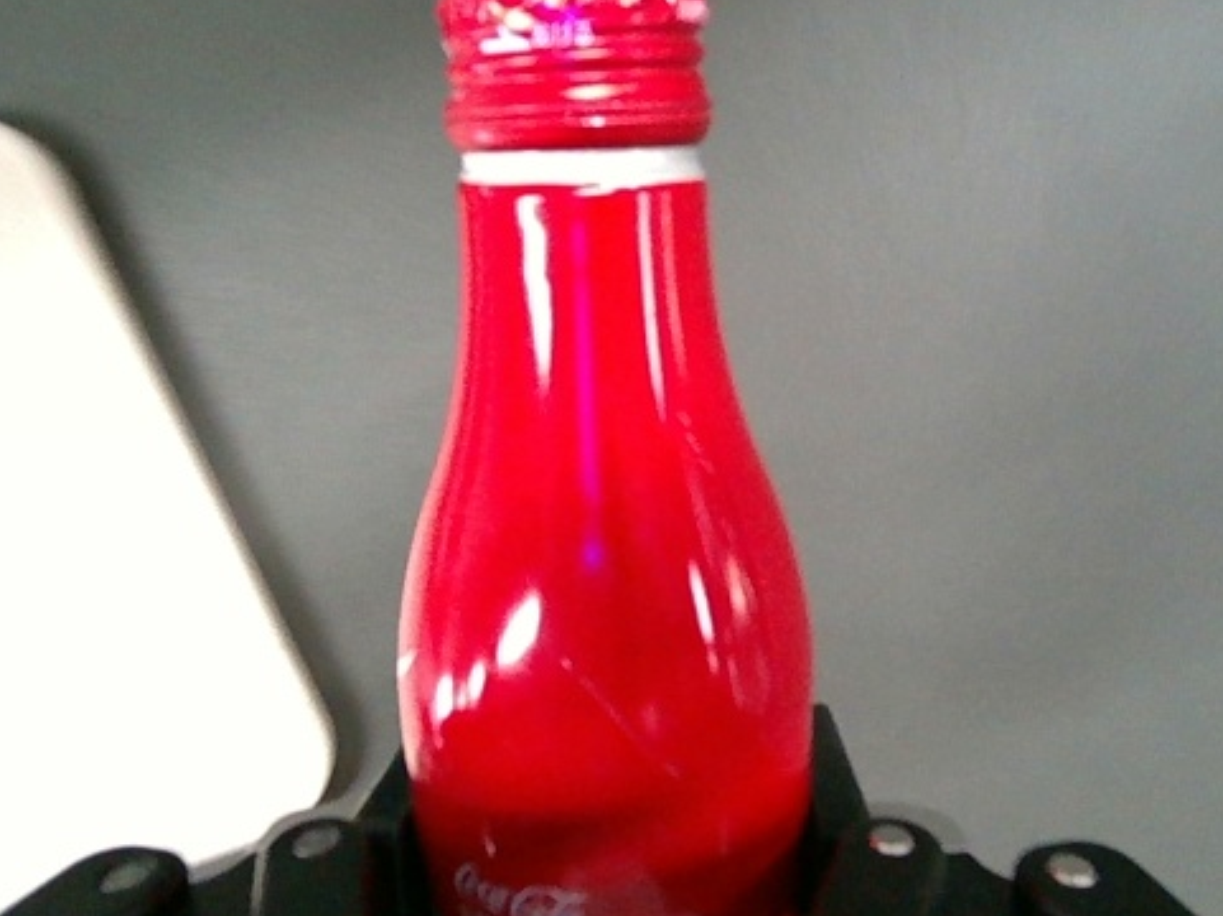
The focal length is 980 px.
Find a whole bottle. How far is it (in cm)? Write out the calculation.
Position in the image: (606, 650)
Edge pixels: (428, 492), (771, 492)
Apparent span = 771 − 428 = 343 px
True span ≈ 3.8 cm
Depth = focal length × true span / apparent span = 980 × 3.8 / 343 = 10.9 cm
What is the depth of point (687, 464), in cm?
10.2
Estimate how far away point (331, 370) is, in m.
0.330
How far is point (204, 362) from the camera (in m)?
0.333
